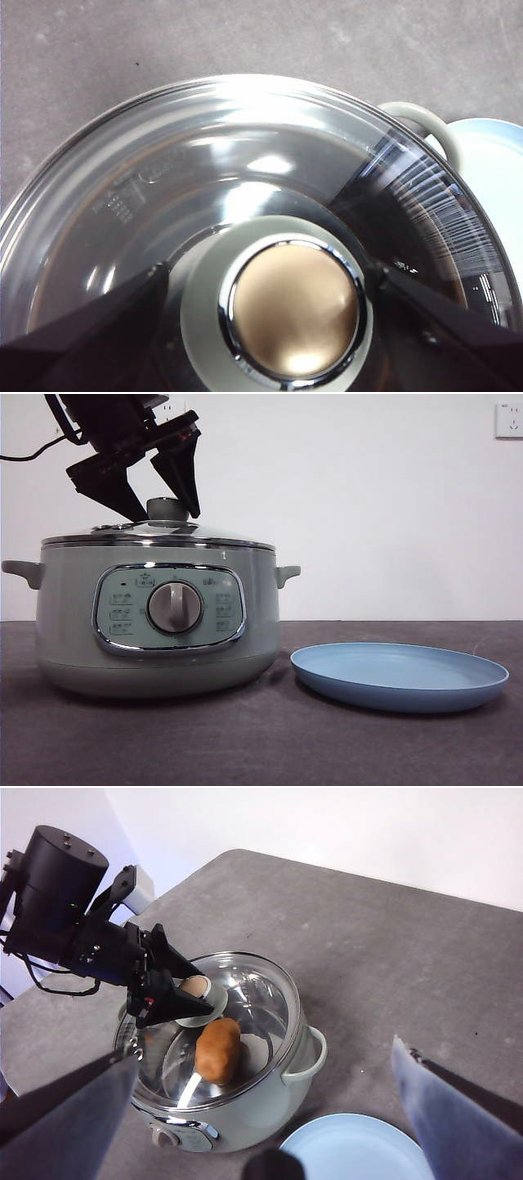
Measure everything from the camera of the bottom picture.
In image terms, is the potato at (218,1049) left of the end effector?
Answer: Yes.
What's the depth of the potato at (218,1049) in this frame? (Unit: millimeters) Tell me briefly.
Answer: From the lens, the potato at (218,1049) is about 467 mm away.
